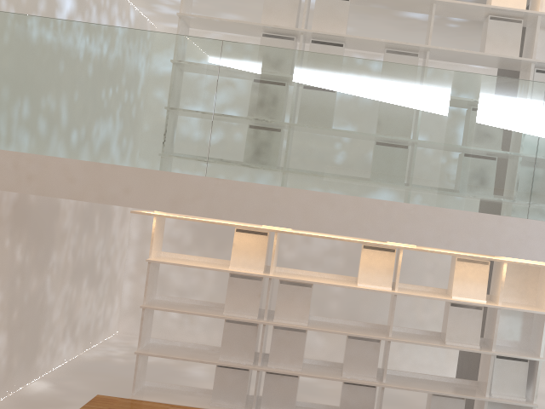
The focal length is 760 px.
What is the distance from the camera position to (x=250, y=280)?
5.45 meters

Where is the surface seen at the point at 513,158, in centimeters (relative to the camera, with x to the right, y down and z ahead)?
(134, -26, 412)

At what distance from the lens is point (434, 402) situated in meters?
5.32

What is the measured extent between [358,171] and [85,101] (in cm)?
158

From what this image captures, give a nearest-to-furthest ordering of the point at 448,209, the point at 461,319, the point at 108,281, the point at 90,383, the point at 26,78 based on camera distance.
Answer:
the point at 448,209
the point at 26,78
the point at 461,319
the point at 90,383
the point at 108,281

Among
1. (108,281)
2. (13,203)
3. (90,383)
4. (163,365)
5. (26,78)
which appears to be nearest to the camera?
(26,78)

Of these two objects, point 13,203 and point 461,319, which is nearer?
point 461,319

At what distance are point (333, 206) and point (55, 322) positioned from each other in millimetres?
4341

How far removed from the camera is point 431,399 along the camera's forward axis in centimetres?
533

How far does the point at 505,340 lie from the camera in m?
5.49

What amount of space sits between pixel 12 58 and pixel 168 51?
34.4 inches

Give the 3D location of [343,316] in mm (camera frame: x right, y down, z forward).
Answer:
(895, 1409, 9431)

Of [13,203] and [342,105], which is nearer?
[342,105]

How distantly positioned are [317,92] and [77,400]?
390cm

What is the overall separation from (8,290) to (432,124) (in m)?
3.92

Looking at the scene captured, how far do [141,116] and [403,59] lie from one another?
79.6 inches

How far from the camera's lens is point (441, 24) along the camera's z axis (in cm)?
743

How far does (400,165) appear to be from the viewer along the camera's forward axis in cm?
418

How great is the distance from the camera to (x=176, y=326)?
31.6 ft

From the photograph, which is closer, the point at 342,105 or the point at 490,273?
the point at 342,105

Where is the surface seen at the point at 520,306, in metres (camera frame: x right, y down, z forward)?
(1.79, 0.73, 5.31)

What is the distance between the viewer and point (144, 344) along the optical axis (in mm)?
5585

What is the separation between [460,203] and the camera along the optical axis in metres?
4.15
